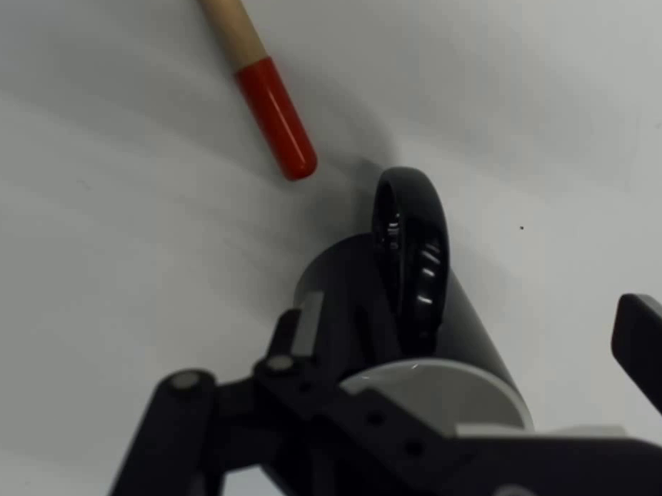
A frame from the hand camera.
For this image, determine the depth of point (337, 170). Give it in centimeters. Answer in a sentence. The range from the camera to point (337, 170) is 25.1 centimeters.
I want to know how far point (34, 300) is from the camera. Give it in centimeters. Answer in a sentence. The range from the camera to point (34, 300) is 27.6 centimeters.
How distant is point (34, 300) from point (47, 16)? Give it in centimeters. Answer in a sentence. In the real scene, point (47, 16) and point (34, 300) are separated by 13.6 centimeters, point to point.
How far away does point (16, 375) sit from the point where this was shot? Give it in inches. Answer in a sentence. Seen from the camera, point (16, 375) lies at a depth of 11.6 inches.
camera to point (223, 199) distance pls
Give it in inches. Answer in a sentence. Seen from the camera, point (223, 199) lies at a depth of 10.1 inches.
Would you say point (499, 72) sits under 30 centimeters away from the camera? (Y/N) Y.
